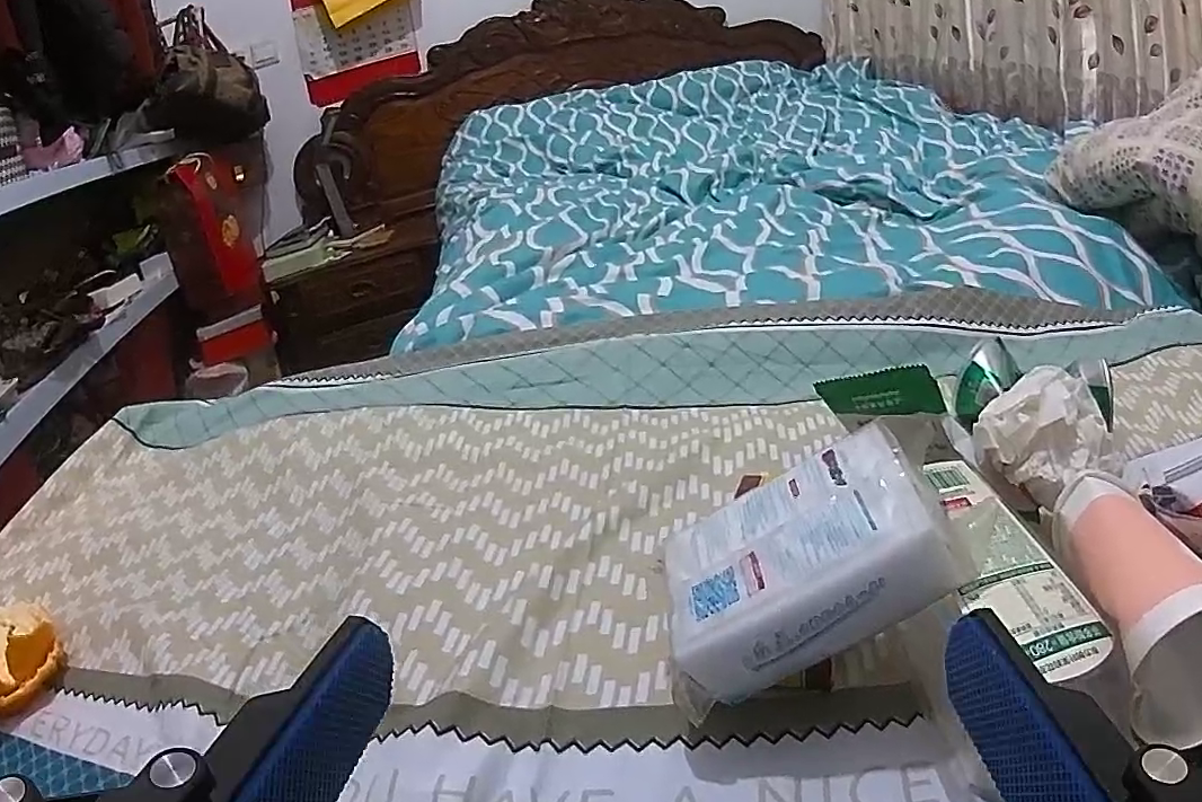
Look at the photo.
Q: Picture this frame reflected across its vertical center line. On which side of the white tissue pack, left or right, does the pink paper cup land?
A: Left.
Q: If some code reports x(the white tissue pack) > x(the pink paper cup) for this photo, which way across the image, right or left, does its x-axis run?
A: Left.
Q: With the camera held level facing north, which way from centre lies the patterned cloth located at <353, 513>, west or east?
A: West.
